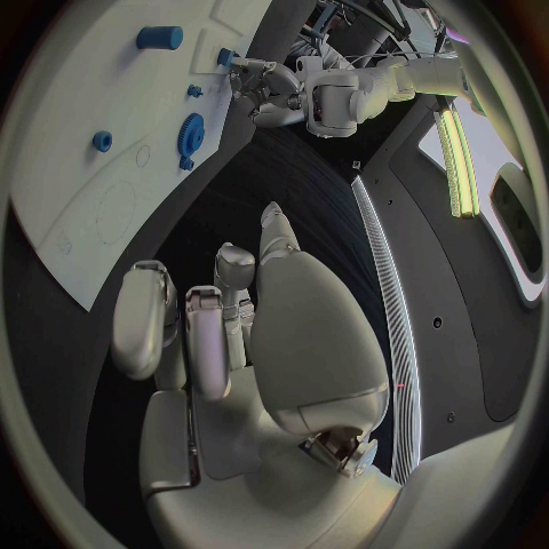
Input: Depth to the spot at pixel x=300, y=159, please.
Output: approximately 1.69 m
Input: Which one's further back, the spot at pixel x=318, y=180 or the spot at pixel x=148, y=185?
Output: the spot at pixel x=318, y=180
Input: Given the spot at pixel x=397, y=356 and the spot at pixel x=390, y=203, return the one farther from the camera.
Output: the spot at pixel x=390, y=203
